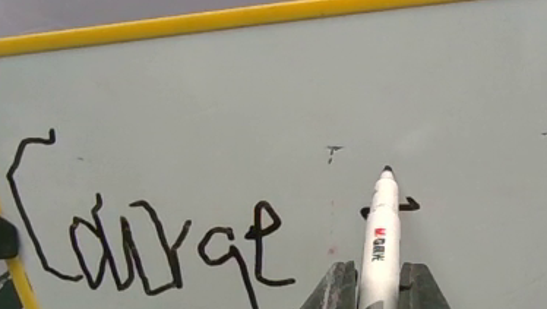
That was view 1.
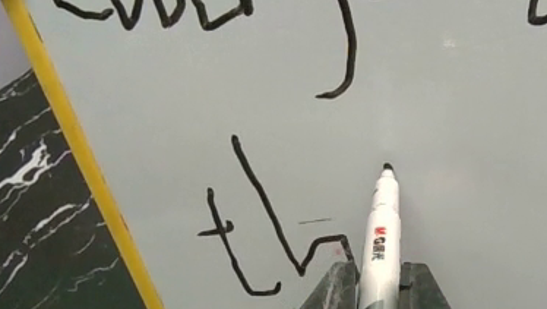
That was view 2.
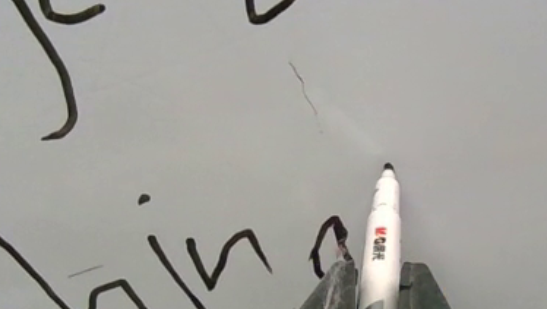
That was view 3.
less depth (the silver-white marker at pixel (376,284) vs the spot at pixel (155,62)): silver-white marker at pixel (376,284)
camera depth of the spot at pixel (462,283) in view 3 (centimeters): 22.7
